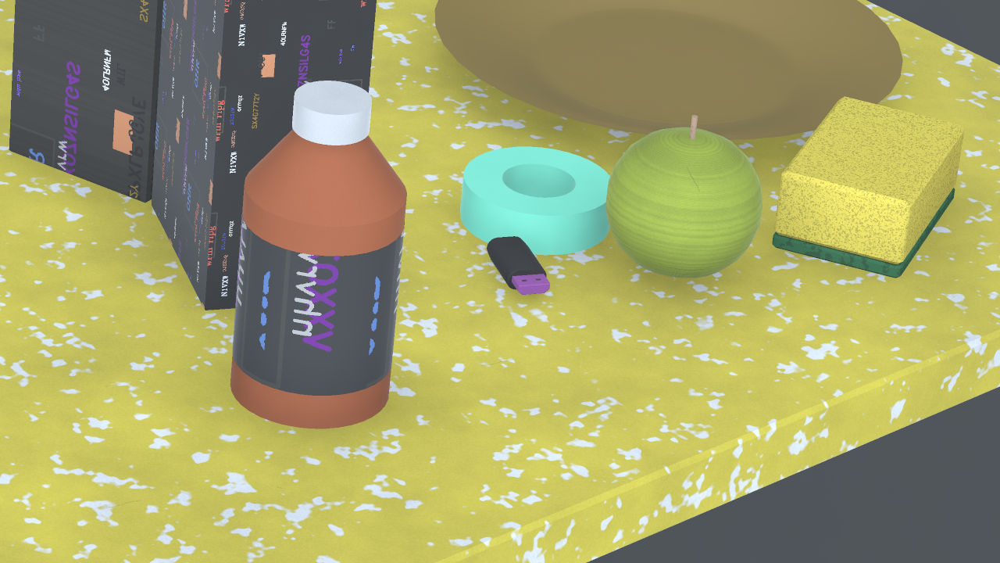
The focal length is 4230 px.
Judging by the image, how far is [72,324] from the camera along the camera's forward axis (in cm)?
171.7

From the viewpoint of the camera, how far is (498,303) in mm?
1767

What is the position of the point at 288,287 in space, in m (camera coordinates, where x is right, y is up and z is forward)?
(-0.082, -0.002, 1.634)

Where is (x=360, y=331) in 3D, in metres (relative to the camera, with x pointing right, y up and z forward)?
(-0.054, -0.019, 1.647)

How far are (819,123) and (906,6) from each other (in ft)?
1.653

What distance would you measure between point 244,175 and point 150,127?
0.101 m

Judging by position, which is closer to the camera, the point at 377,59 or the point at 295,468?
the point at 295,468

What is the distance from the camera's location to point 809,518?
2.566m

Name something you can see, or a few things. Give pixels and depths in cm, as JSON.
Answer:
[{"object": "plug", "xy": [518, 265], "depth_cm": 177.7}, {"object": "sponge", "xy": [868, 187], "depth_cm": 181.2}]

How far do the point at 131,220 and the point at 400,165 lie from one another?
0.135m

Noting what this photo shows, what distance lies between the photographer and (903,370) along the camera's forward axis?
68.83 inches

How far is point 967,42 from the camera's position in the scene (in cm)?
236.6

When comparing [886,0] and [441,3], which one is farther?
[886,0]

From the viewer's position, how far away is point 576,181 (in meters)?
1.831

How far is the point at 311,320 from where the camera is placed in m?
1.639

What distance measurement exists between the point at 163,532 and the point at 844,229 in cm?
37.8

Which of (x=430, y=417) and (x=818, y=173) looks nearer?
(x=430, y=417)

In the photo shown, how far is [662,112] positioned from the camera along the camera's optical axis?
6.348 ft
